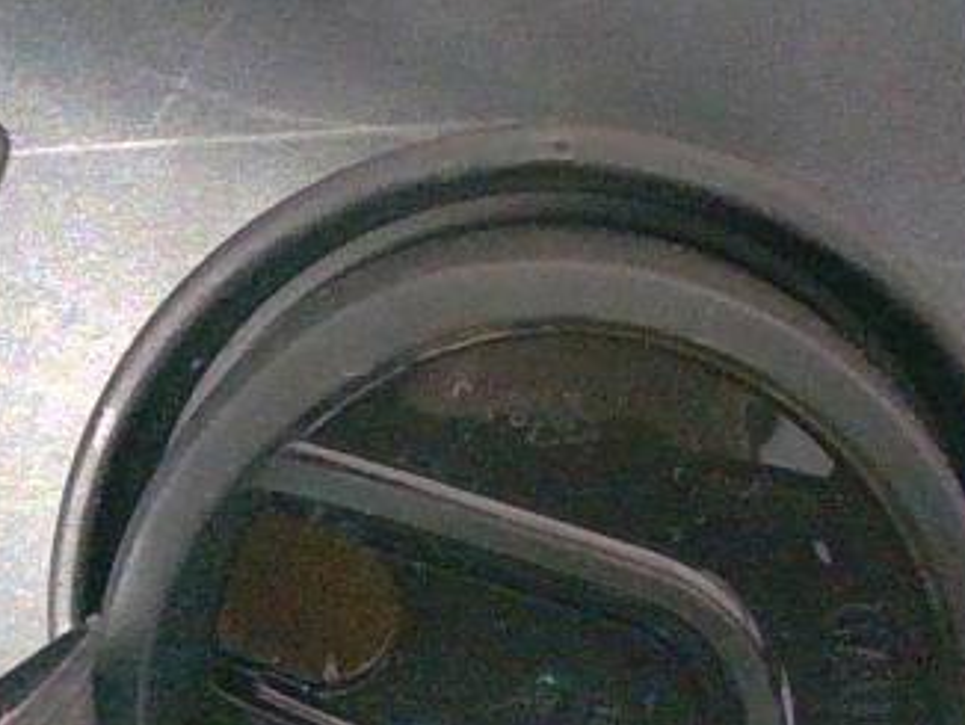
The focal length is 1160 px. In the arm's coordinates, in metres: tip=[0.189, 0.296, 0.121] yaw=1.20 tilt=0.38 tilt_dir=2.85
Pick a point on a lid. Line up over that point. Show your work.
Lid: pixel (537, 602)
Where the gripper would land: (557, 684)
Gap right in the picture ≈ -0.001 m
Gap up in the picture ≈ 0.009 m
Picture right, in the arm's axes = (cos(yaw), sin(yaw)) = (cos(1.20), sin(1.20)) = (0.362, 0.932)
Picture up, in the arm's axes = (-sin(yaw), cos(yaw)) = (-0.932, 0.362)
Move = gap right * picture right + gap up * picture up = -0.001 * (0.362, 0.932) + 0.009 * (-0.932, 0.362) = (-0.009, 0.002) m
Target = tip + move = (0.189, 0.296) + (-0.009, 0.002) = (0.180, 0.298) m
Length of the move = sqrt((-0.009)^2 + 0.002^2) = 0.009 m
Lined up before the move (within 0.02 m)? 0.009 < 0.02, so yes
